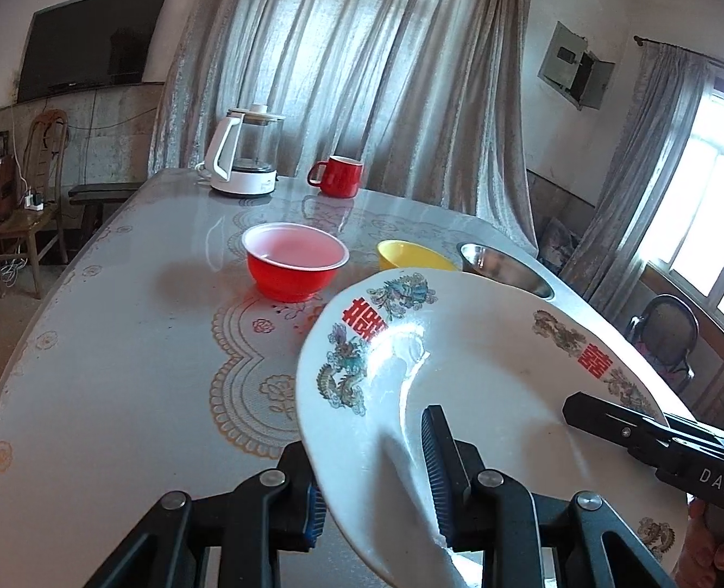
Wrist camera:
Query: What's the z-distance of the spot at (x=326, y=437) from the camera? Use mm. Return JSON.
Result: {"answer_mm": 87}
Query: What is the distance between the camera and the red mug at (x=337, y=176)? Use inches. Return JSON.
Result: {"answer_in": 28.9}
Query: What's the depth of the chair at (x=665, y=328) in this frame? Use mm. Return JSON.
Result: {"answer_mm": 1525}
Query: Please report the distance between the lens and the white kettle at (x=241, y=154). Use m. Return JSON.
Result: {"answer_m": 0.592}
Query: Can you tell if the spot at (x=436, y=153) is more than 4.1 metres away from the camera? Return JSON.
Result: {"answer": false}
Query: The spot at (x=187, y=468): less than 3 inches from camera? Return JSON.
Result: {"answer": false}
